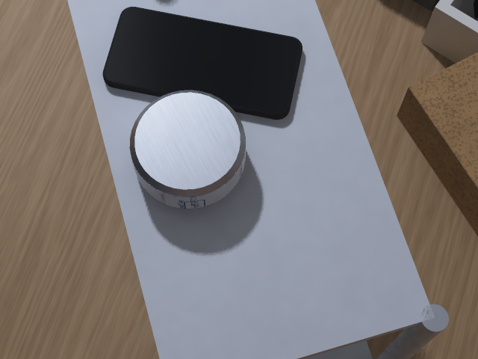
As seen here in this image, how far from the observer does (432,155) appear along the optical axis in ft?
3.05

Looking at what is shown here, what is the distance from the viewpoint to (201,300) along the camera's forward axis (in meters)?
0.62

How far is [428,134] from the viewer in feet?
3.00

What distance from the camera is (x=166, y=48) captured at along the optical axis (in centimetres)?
68.0

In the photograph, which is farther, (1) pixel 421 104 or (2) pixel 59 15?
(2) pixel 59 15

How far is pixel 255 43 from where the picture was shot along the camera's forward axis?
0.68 meters

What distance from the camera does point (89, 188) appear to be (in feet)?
3.08

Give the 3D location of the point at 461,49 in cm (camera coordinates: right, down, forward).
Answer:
(25.2, -14.6, 96.7)

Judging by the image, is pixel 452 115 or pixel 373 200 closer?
pixel 373 200

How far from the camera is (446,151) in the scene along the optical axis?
893 millimetres

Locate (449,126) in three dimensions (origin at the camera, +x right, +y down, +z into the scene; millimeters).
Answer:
(219, -55, 889)

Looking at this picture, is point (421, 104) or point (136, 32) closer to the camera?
point (136, 32)

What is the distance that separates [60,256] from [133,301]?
93mm

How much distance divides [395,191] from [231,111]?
0.36m

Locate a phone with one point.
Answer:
(204, 60)

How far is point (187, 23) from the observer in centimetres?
68.8

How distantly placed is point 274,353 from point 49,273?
0.38 m

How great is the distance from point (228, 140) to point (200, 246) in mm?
81
